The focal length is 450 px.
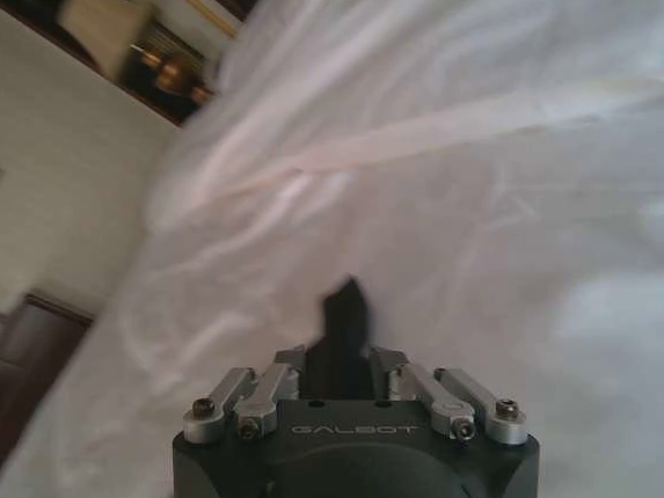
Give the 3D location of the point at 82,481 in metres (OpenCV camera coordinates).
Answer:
(-0.393, 0.368, 0.693)

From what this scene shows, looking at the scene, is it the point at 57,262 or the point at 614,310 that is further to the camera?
the point at 57,262

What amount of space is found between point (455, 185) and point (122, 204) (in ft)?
11.050

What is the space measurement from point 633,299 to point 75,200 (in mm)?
3514

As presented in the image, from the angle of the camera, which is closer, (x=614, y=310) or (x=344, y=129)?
(x=614, y=310)

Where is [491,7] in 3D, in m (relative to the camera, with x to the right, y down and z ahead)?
(0.120, -0.182, 0.347)

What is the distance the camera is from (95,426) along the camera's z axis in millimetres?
781

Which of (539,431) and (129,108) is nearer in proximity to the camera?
(539,431)

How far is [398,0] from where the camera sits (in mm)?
443

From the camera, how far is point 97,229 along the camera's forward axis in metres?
3.199

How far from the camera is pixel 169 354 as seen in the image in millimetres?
659

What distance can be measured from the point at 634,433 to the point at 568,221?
0.395 feet

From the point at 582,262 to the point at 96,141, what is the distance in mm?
3558

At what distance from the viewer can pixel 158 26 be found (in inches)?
90.64

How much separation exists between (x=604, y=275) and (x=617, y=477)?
0.101 meters

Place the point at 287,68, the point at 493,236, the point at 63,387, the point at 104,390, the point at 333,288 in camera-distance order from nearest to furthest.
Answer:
the point at 493,236 → the point at 333,288 → the point at 287,68 → the point at 104,390 → the point at 63,387

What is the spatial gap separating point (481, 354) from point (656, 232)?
0.111 m

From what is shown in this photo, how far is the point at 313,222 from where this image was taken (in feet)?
1.747

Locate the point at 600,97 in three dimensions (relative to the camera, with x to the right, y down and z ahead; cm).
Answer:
(16.1, -9.0, 27.7)

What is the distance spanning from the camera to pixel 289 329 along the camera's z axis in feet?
1.443

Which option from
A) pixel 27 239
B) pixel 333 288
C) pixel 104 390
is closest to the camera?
pixel 333 288

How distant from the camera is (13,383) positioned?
2.548 metres

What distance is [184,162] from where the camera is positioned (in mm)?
1024
